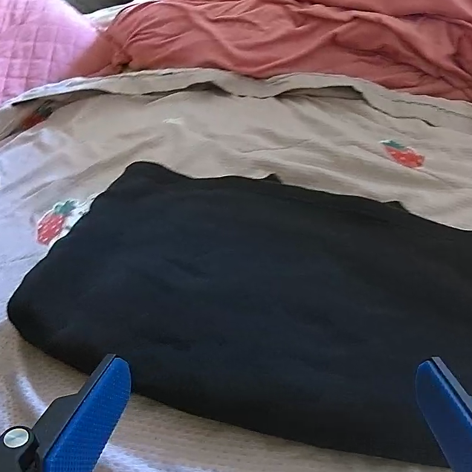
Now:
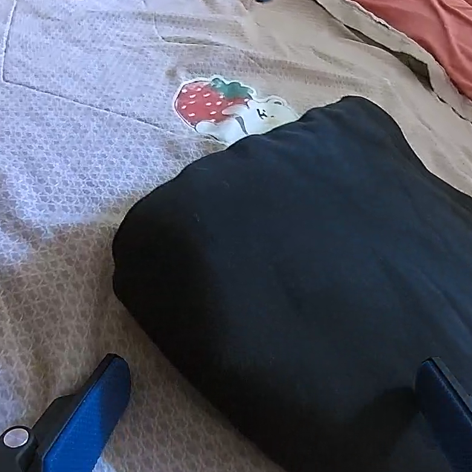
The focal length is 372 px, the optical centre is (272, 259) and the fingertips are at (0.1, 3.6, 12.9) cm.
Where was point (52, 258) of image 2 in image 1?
[0, 340]
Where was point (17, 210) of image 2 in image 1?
out of view
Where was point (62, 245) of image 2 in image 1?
[2, 332]
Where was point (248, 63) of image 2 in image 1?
[70, 183]
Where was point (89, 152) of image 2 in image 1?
[3, 288]
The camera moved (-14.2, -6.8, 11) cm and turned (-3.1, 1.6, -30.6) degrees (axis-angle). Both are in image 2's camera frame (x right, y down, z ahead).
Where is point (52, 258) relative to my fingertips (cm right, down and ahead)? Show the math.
Match in image 1: (0, 340)
Lens distortion: too large to triangulate
Estimated depth ~ 11.3 cm
Right of the camera ~ -7.7 cm
Down from the camera ~ 0.0 cm
Offset = (right, down, depth) - fingertips = (-7.7, 0.0, 11.3) - (0.1, 3.6, 12.9) = (-7.8, -3.6, -1.6) cm
Would closing now pinch that exact spot? no
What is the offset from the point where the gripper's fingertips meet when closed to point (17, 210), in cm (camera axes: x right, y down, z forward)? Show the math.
Match in image 1: out of view, so can't triangulate
Estimated depth ~ 11.5 cm
Right of the camera ~ -9.6 cm
Down from the camera ~ -1.9 cm
Offset = (right, down, depth) - fingertips = (-9.6, -1.9, 11.5) - (0.1, 3.6, 12.9) = (-9.7, -5.5, -1.4) cm
Would closing now pinch that exact spot? no
